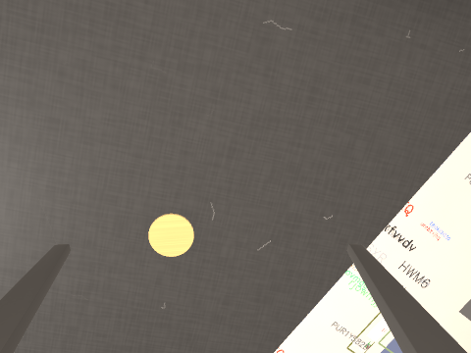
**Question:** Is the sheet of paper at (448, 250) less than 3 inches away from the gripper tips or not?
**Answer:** No

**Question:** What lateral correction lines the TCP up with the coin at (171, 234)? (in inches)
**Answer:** Left 0.9 inches

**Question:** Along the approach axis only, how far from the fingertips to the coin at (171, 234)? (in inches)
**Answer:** 1.8 inches

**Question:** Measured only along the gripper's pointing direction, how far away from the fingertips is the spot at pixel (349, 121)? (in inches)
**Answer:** 2.7 inches

